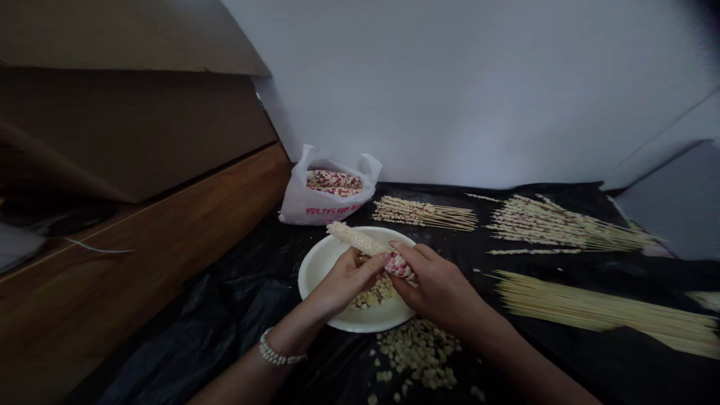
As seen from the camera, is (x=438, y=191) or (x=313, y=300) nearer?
(x=313, y=300)

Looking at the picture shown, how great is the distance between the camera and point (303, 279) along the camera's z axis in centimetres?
28.2

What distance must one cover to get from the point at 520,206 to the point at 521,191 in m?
0.127

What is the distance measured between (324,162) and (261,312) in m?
0.456

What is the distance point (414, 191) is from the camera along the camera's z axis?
0.565 metres

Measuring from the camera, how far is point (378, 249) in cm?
24.6

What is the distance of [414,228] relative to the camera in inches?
17.17

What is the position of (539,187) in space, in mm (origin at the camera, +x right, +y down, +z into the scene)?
(500, -69, 506)

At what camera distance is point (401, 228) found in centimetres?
43.9

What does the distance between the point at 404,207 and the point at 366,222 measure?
0.117 m

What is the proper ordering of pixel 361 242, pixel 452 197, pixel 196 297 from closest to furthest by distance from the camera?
1. pixel 361 242
2. pixel 196 297
3. pixel 452 197

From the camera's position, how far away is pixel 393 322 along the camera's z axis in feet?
0.762

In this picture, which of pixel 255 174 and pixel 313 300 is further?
pixel 255 174

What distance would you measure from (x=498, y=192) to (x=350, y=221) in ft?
1.551

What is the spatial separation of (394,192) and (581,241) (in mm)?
435

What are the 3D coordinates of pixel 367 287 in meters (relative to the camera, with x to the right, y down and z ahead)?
(0.002, 0.143, 0.231)

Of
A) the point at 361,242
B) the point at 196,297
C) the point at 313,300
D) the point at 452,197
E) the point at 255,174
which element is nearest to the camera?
the point at 313,300

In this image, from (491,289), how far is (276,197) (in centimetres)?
57.8

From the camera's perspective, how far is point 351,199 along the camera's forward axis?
0.373 metres

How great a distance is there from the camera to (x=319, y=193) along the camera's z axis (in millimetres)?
340

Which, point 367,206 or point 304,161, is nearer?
point 304,161

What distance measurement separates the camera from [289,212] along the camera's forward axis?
39.9 cm

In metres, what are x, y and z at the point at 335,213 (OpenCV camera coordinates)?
(-0.069, 0.026, 0.401)
